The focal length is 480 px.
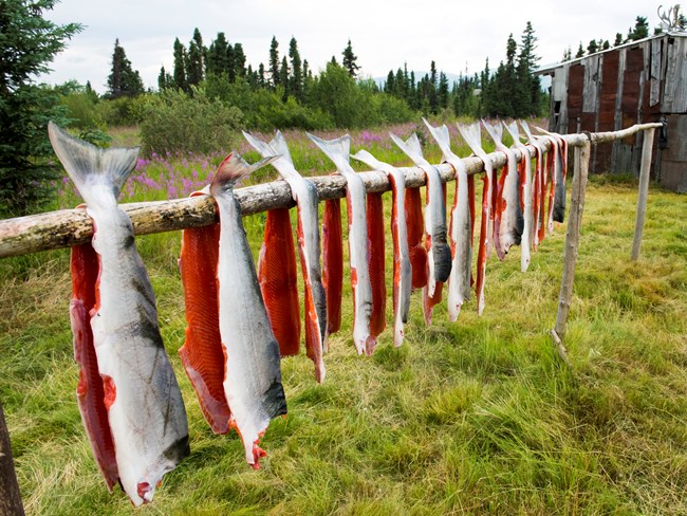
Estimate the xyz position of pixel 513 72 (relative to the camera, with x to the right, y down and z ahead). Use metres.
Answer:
(14.09, -15.41, 39.81)

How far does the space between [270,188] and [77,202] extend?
5683mm

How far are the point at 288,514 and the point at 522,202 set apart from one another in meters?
2.25

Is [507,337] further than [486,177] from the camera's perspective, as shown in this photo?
Yes

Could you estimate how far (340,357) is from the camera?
156 inches

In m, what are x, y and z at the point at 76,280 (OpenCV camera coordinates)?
(-0.65, 0.06, 1.17)

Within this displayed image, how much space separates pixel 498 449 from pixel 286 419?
4.31 ft

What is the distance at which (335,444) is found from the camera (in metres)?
2.94

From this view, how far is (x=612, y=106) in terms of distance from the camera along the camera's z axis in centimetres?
1131

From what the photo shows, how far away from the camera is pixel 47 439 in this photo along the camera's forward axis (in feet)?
10.1

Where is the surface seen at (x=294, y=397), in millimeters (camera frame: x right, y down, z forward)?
(-349, 988, 3406)

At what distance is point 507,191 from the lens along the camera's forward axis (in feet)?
9.13

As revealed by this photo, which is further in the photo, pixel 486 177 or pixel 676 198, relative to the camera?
pixel 676 198

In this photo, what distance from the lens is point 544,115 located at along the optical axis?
4097 centimetres

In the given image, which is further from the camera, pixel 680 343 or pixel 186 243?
pixel 680 343

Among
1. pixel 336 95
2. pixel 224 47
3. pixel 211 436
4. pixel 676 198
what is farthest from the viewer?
pixel 224 47

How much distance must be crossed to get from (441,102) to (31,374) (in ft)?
214

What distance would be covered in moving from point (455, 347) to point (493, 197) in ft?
5.52

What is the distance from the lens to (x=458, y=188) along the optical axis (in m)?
2.21

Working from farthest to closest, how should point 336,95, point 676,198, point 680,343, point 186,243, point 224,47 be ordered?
point 224,47 → point 336,95 → point 676,198 → point 680,343 → point 186,243

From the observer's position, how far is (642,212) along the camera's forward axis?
5738mm

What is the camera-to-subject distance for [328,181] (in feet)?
5.40

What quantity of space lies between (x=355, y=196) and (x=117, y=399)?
970mm
